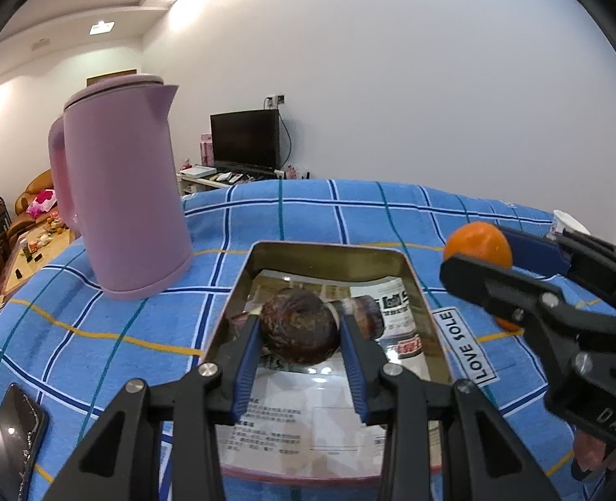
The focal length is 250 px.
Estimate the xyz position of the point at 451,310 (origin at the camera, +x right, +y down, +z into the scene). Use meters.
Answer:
(0.149, 0.061, 0.224)

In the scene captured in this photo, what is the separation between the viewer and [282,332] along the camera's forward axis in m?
0.100

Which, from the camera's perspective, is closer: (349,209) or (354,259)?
(354,259)

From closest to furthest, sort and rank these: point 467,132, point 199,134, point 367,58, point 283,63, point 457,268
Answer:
point 457,268 → point 467,132 → point 367,58 → point 283,63 → point 199,134

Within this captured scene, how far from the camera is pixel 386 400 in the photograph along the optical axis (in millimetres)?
66

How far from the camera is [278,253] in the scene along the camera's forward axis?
247 mm

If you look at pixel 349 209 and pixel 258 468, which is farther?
pixel 349 209

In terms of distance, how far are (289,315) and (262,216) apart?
0.246 m

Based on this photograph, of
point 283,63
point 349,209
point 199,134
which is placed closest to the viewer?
point 349,209

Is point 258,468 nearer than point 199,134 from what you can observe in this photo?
Yes

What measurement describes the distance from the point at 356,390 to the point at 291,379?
100mm

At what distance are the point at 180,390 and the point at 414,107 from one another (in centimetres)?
147.1

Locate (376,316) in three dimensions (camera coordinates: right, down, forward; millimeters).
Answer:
(50, 48, 174)

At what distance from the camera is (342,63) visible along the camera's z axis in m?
1.210

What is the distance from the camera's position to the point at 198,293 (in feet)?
0.785

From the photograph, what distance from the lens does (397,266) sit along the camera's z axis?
23.9 centimetres

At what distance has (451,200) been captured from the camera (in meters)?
0.375

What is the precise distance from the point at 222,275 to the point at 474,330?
273mm

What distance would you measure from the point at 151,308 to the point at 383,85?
1.481m

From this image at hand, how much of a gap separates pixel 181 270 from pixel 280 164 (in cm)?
160.6

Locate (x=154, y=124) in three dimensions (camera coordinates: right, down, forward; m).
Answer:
(-0.144, -0.121, 0.184)

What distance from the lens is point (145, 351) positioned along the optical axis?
16.4cm

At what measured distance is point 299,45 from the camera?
128.0 cm
